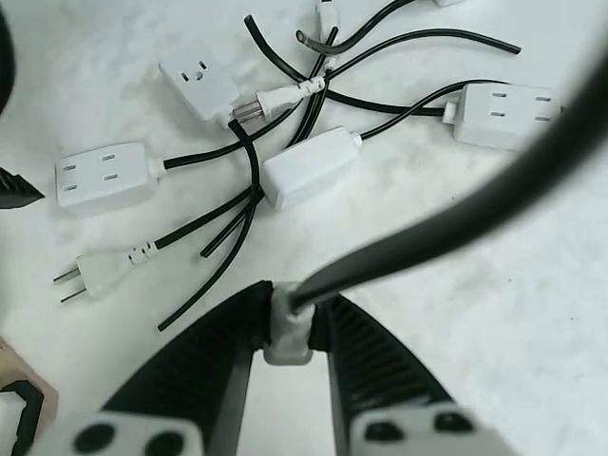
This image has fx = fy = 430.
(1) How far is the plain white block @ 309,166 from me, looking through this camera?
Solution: 20.8 cm or so.
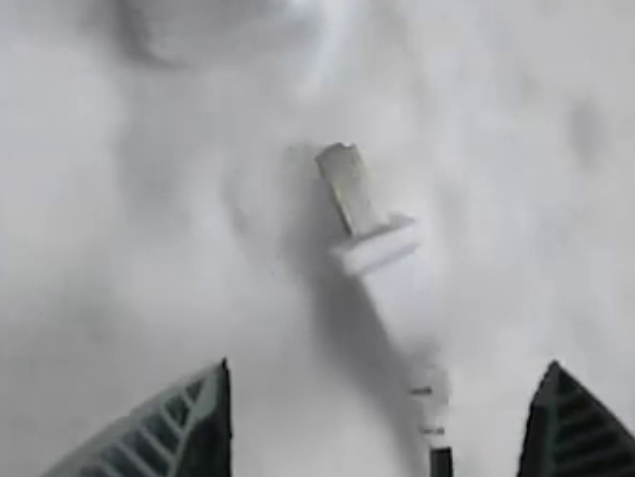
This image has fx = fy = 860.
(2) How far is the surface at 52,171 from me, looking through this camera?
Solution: 16.4 cm or so.
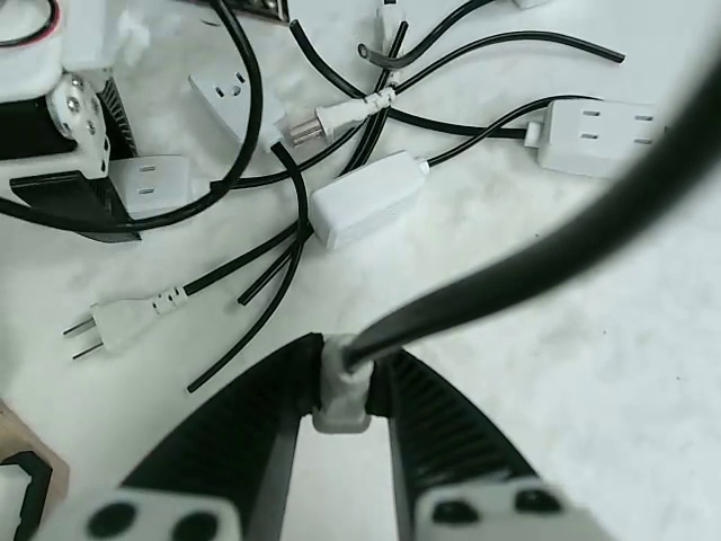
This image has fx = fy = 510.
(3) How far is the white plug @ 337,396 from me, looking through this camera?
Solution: 12.3 cm or so.
